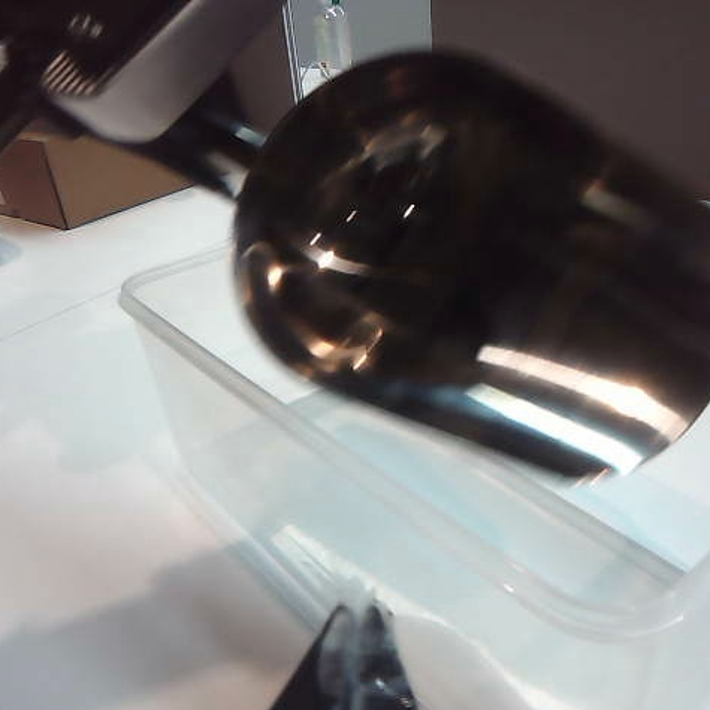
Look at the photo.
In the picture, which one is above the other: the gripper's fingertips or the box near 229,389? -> The box near 229,389 appears above the gripper's fingertips in the picture.
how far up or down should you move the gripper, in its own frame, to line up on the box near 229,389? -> It's 1.2 in down.
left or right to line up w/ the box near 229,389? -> Left, no doubt.
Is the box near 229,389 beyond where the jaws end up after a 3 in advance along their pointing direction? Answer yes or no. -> yes
